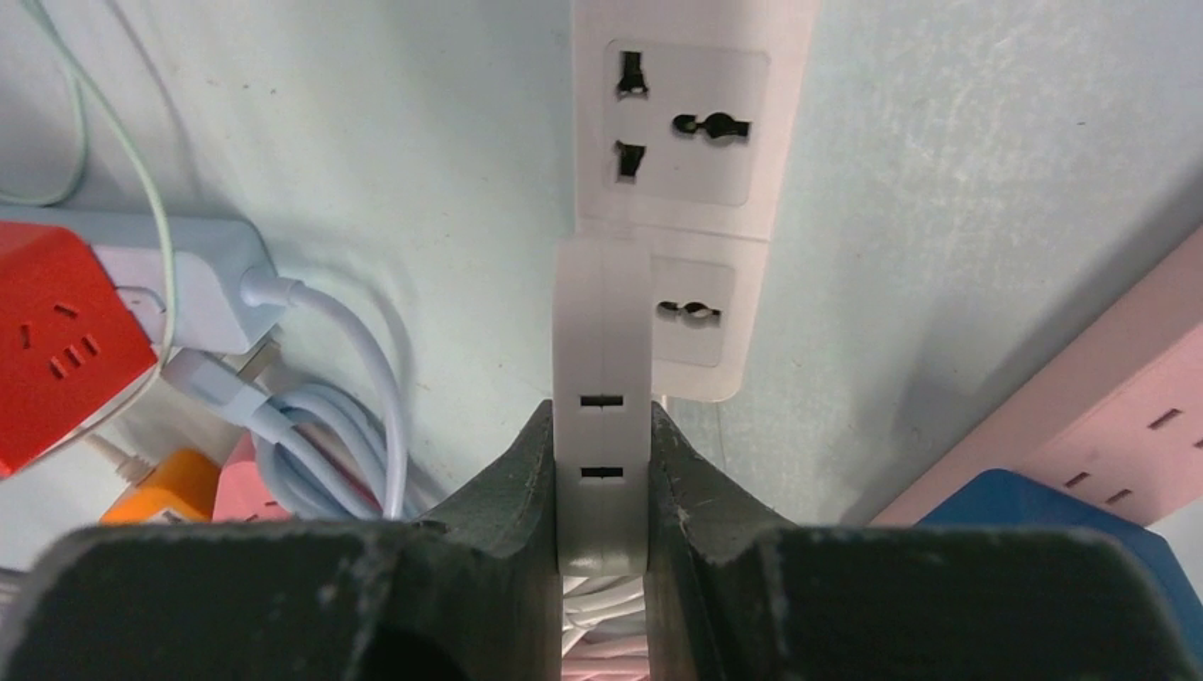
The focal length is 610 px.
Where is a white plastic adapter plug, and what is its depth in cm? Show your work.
Location: (603, 266)
Opposite edges: (553, 406), (650, 406)
Apparent size = 650 − 553 = 97 px
Physical size ≈ 1.7 cm
Distance = focal length × physical size ÷ apparent size = 610 × 1.7 ÷ 97 = 10.7 cm
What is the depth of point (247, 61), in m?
0.179
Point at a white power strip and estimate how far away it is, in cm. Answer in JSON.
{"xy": [687, 64], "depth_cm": 12.6}
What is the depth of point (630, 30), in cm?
12.5
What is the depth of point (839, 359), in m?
0.199
